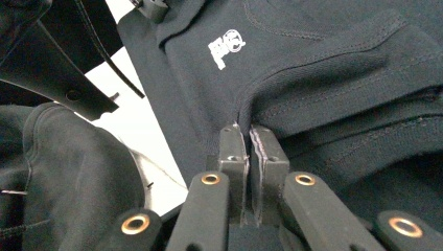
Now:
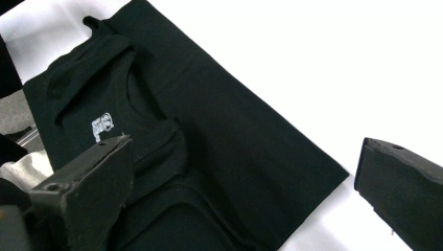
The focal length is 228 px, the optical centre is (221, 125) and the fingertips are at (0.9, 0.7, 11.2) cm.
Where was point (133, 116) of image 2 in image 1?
[284, 21]
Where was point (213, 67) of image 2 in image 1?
out of view
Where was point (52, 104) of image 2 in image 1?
[158, 27]
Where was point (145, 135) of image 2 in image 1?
[313, 44]
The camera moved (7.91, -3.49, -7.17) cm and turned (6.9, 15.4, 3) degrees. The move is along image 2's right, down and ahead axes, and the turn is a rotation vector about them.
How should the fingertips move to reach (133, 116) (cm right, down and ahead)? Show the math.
Match in image 1: (284, 21)
Lens distortion: small
With the camera's turn undone = (284, 21) rotated by (-6.9, -15.4, -3) degrees = (215, 54)
Shift in x = 215 - 133 = 82 px
Pixels from centre = 215 - 221 = -6 px
Depth = (focal length × move right - pixels from centre × move ahead) / shift = (228 × 7.91 - (-6) × (-7.17)) / 82 = (1803.48 - 43.02) / 82 = 1760.46 / 82 = 21.5 cm
Right of the camera = (x - centre x) × depth / focal length = (133 - 221) × 21.5 / 228 = -8.3 cm
Down from the camera = (y - centre y) × depth / focal length = (116 - 125) × 21.5 / 228 = -0.8 cm
Offset = (right, down, depth) - fingertips = (-8.3, -0.8, 21.5) - (0.9, 0.7, 11.2) = (-9.2, -1.5, 10.3) cm
Between the fingers? no
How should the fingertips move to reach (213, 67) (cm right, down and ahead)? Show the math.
Match in image 1: out of view, so can't triangulate
Estimated depth ≈ 24.6 cm
Right of the camera = (x - centre x) × depth / focal length = (213 - 221) × 24.6 / 228 = -0.9 cm
Down from the camera = (y - centre y) × depth / focal length = (67 - 125) × 24.6 / 228 = -6.3 cm
Offset = (right, down, depth) - fingertips = (-0.9, -6.3, 24.6) - (0.9, 0.7, 11.2) = (-1.8, -7.0, 13.4) cm
Between the fingers? no
